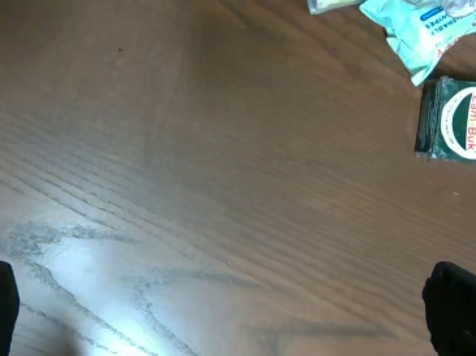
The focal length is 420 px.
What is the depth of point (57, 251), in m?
0.31
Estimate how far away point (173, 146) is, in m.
0.32
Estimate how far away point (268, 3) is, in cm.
32.4
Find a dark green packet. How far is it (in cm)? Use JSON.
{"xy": [467, 107], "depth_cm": 32.2}
